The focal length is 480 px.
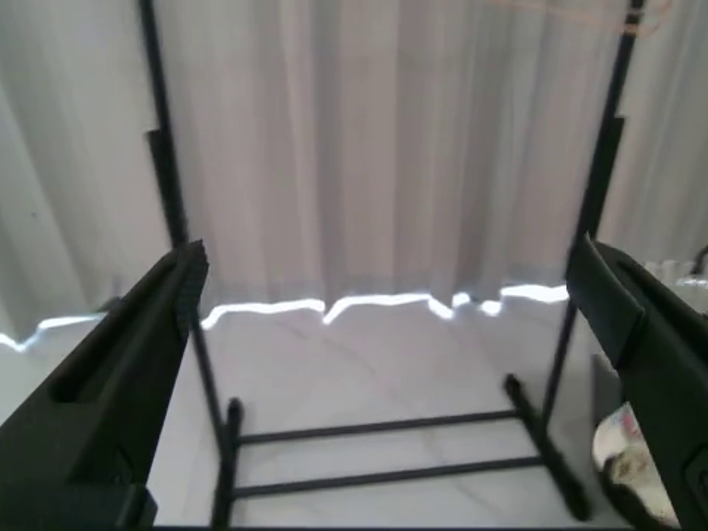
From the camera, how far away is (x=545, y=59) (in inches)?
51.02

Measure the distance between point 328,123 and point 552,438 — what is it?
38.59 inches

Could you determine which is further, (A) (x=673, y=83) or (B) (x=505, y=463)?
(A) (x=673, y=83)

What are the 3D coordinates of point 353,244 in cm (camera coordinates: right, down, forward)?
(-0.1, -6.6, 150.4)

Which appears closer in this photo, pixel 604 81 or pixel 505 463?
pixel 505 463

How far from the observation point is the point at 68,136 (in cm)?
130.7

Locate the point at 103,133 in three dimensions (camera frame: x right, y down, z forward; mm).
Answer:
(-686, -363, 1310)

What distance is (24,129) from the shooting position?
1.259 metres

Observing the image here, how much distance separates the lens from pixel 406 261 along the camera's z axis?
60.82 inches

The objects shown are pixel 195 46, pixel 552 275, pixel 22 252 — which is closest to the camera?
pixel 195 46

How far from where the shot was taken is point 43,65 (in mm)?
1207

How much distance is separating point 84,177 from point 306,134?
2.148 feet

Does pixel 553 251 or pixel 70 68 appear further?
pixel 553 251

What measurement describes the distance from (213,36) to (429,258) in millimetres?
890

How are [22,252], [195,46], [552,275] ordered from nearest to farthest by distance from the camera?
[195,46] < [22,252] < [552,275]

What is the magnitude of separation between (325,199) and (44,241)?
842 mm

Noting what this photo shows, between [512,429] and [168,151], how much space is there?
0.970 m

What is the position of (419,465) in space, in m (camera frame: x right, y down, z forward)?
(0.146, 0.444, 1.062)

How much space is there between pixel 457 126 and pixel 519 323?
64.2cm

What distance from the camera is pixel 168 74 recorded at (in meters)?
1.233

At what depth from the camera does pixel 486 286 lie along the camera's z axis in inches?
62.26

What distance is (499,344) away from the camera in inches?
56.42

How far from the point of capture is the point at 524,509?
3.171 ft
